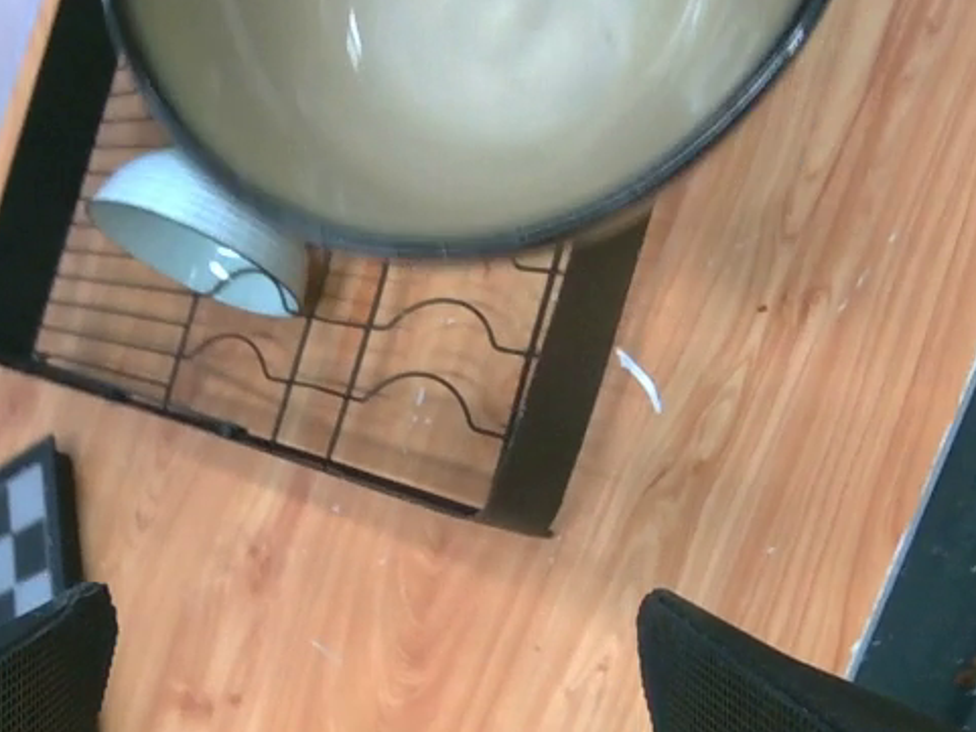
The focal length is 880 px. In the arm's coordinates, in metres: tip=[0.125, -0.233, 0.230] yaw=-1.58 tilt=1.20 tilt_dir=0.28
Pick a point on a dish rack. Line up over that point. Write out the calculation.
Dish rack: at (416, 388)
Where the gripper would land: (726, 661)
Gap right in the picture ≈ -0.134 m
Gap up in the picture ≈ 0.130 m
Picture right, in the arm's axes = (cos(yaw), sin(yaw)) = (cos(-1.58), sin(-1.58)) = (-0.009, -1.000)
Picture up, in the arm's axes = (-sin(yaw), cos(yaw)) = (1.000, -0.009)
Move = gap right × picture right + gap up × picture up = -0.134 × (-0.009, -1.000) + 0.130 × (1.000, -0.009) = (0.131, 0.133) m
Target = tip + move = (0.125, -0.233) + (0.131, 0.133) = (0.256, -0.100) m
Length of the move = √(0.131² + 0.133²) = 0.187 m
Lined up already (within 0.02 m)? 0.187 ≥ 0.02, so no
